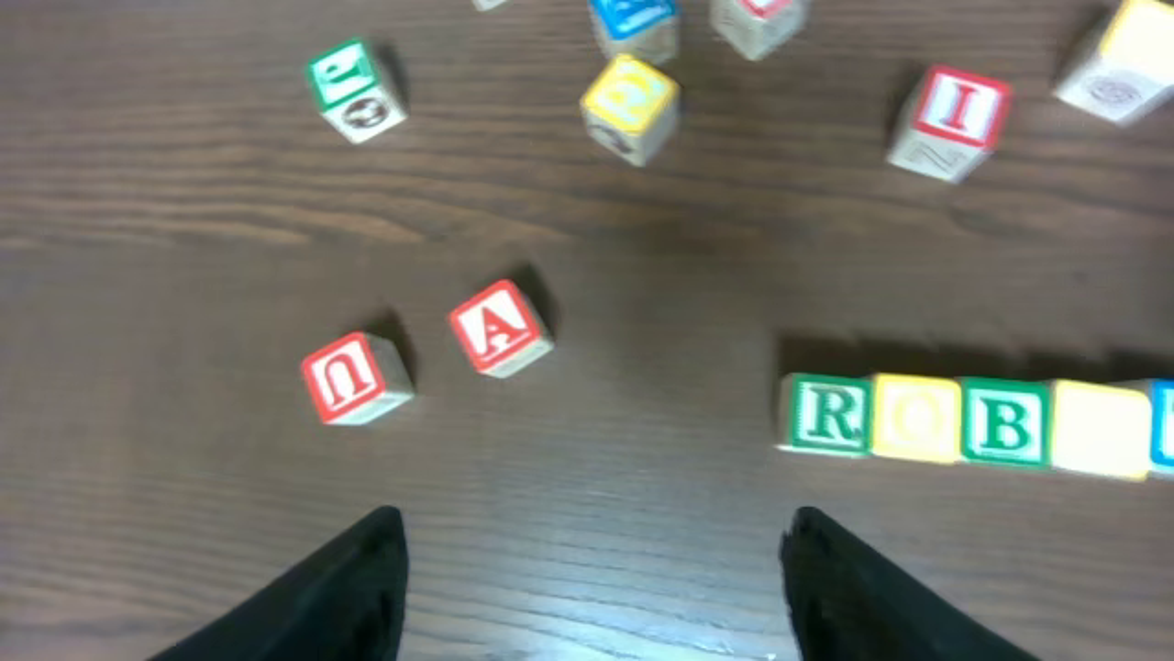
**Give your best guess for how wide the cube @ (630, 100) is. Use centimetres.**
4.1

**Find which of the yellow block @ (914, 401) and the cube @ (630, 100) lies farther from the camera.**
cube

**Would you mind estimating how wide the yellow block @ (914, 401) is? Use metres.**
0.030

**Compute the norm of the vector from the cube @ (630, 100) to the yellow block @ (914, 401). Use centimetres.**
16.5

